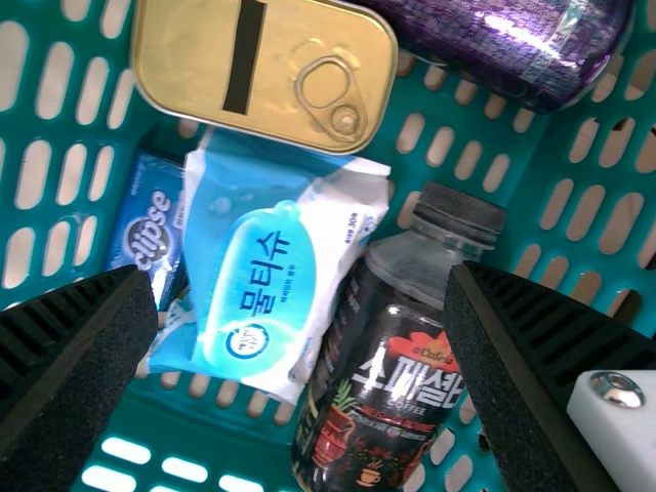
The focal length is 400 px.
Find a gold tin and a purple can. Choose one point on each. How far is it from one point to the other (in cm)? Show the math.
Gold tin: pixel (297, 72), depth: about 16.0 cm
Purple can: pixel (538, 51), depth: about 15.6 cm
Offset in the image plane: about 9.5 cm
Depth offset = 16.0 - 15.6 = 0.4 cm
Straight-line distance = sqrt(offset in the image plane^2 + depth offset^2) = sqrt(9.5^2 + 0.4^2) = 9.5 cm
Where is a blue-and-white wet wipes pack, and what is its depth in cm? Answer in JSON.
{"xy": [281, 217], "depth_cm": 17.1}
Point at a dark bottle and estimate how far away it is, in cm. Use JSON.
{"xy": [385, 381], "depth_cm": 17.3}
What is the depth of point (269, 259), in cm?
17.3
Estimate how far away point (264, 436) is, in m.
0.255
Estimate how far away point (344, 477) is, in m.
0.186
